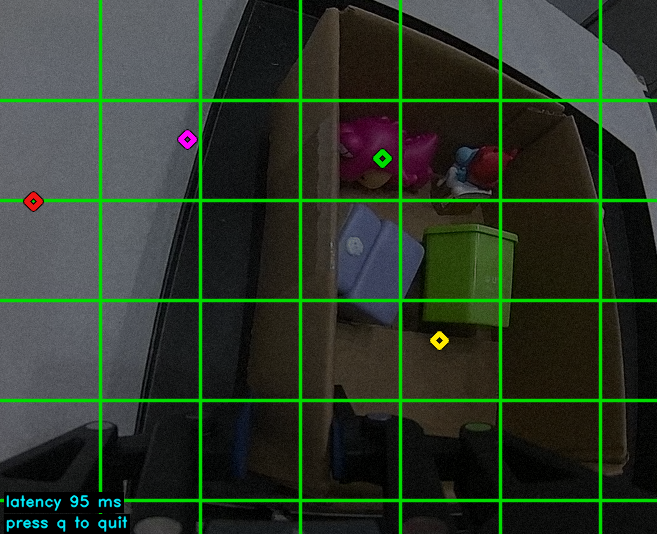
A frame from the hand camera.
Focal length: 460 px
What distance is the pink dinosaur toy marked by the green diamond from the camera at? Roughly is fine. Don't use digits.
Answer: Twenty-four centimetres.
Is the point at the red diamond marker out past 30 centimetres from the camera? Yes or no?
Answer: No.
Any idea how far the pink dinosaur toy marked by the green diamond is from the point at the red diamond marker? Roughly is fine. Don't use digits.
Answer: Eighteen centimetres.
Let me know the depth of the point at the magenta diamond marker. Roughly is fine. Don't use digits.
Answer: Twenty-four centimetres.
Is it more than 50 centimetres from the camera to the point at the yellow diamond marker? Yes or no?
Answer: No.
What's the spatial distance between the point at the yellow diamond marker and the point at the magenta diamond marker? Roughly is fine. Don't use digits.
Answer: Eighteen centimetres.
